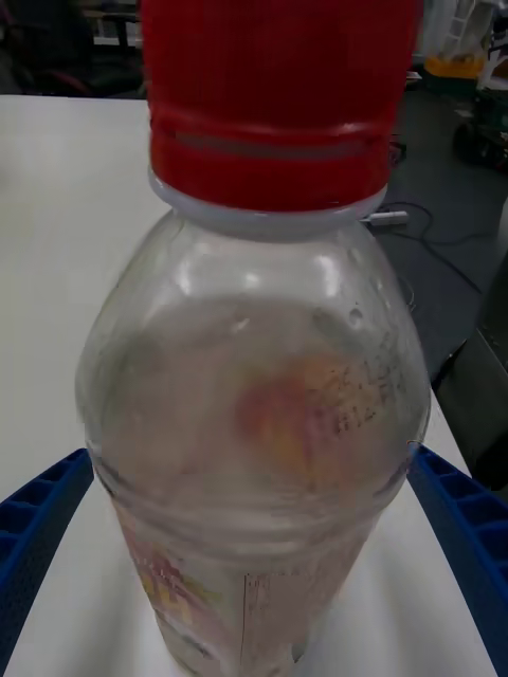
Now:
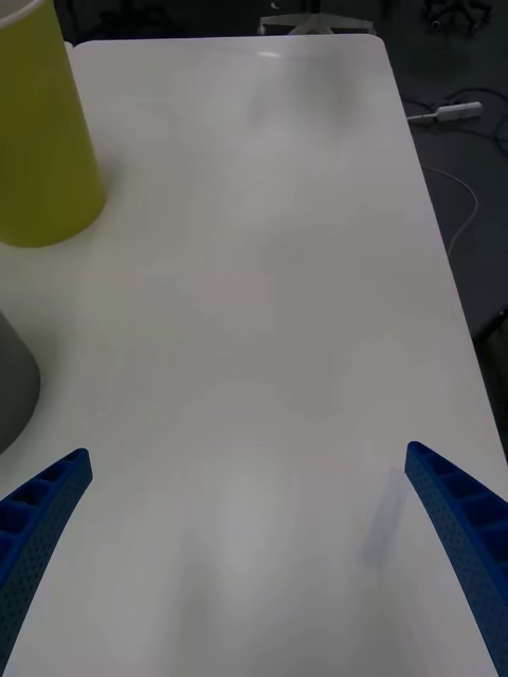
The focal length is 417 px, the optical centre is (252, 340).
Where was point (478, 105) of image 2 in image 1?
[405, 214]
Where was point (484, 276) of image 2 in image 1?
[428, 361]
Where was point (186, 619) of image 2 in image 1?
out of view
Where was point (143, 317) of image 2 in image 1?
out of view
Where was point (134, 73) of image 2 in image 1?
[42, 116]
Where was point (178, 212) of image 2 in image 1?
[48, 222]
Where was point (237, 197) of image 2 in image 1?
[127, 211]
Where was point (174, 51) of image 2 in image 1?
[91, 105]
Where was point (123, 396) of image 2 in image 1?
out of view
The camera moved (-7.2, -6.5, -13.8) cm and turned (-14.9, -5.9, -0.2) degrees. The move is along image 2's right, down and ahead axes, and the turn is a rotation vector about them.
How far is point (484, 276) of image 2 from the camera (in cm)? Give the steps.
Match in image 1: (428, 361)
Lens distortion: small
With the camera's turn undone = (428, 361) rotated by (14.9, 5.9, 0.2) degrees = (486, 250)
Disparity in y = 250 - 276 = -26 px
Pixels from centre = 250 - 340 = -90 px
Depth = (focal length · move down - pixels from centre · move ahead) / disparity = (417 · (-6.5) - (-90) · (-13.8)) / (-26) = (-2710.5 - 1242) / (-26) = -3952.5 / (-26) = 152.0 cm
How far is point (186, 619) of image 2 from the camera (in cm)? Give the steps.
Match in image 1: out of view, so can't triangulate
Depth ≈ 30.5 cm
